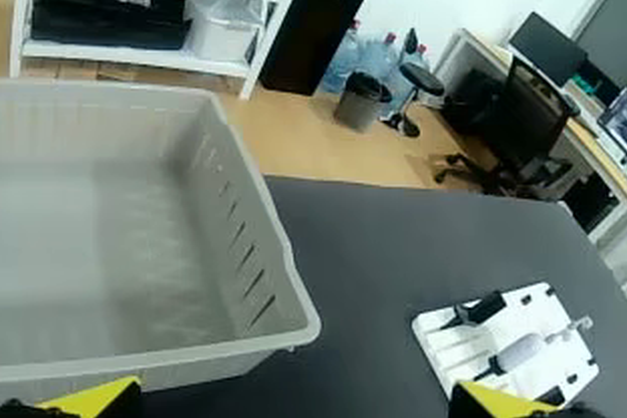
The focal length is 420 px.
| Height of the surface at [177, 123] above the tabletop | 42 millimetres. |
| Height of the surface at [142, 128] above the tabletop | 32 millimetres. |
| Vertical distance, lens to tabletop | 257 millimetres. |
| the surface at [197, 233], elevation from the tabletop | 0 millimetres. |
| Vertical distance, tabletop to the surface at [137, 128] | 31 millimetres. |
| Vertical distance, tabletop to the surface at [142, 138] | 22 millimetres. |
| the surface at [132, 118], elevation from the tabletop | 41 millimetres. |
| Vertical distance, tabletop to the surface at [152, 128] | 33 millimetres. |
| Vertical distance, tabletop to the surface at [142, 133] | 27 millimetres. |
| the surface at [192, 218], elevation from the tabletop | 0 millimetres. |
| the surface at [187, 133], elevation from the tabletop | 35 millimetres. |
